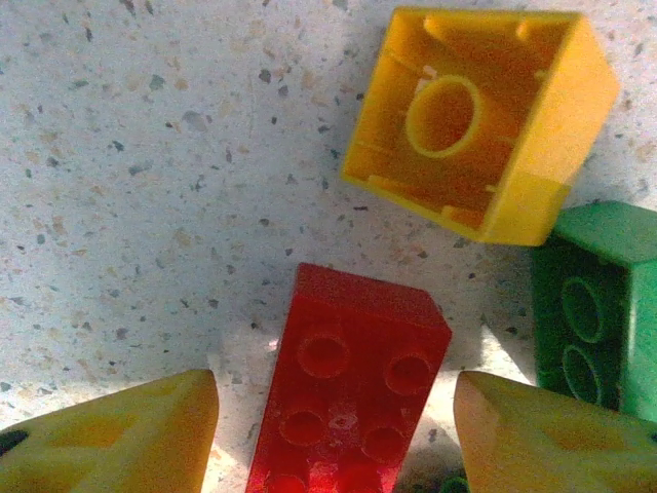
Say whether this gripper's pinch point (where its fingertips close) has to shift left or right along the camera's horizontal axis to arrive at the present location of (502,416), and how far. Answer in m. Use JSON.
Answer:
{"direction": "right", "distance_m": 0.029}

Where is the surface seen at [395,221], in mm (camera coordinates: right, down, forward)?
(15, -5, 88)

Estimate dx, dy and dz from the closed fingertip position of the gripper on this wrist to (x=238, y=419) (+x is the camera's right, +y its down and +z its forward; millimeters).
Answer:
(-25, 11, 10)

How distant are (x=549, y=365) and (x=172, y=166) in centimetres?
9.4

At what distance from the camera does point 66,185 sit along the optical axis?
0.09m

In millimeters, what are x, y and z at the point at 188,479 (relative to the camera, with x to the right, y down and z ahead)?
(-28, 46, 78)

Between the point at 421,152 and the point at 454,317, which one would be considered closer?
the point at 421,152

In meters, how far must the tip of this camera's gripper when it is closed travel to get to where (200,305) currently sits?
0.04

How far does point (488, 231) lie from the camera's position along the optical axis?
0.07 metres

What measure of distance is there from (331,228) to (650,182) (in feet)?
0.23

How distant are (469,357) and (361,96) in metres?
0.07

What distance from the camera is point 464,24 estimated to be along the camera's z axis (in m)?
0.07

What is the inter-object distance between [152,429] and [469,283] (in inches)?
2.80

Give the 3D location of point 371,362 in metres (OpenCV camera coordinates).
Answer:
(0.008, 0.022, 0.077)

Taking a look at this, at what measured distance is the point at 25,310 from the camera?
0.307 ft

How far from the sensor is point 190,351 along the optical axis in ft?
0.32

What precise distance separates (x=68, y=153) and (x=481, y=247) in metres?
0.09

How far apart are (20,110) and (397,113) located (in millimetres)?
77

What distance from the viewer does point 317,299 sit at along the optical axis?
7.5 cm

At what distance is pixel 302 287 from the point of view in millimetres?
78

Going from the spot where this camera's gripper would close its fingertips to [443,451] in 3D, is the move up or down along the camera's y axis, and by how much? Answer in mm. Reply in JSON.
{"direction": "down", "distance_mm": 21}

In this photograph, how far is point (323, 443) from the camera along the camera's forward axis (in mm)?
84

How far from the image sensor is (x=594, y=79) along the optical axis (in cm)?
6.4
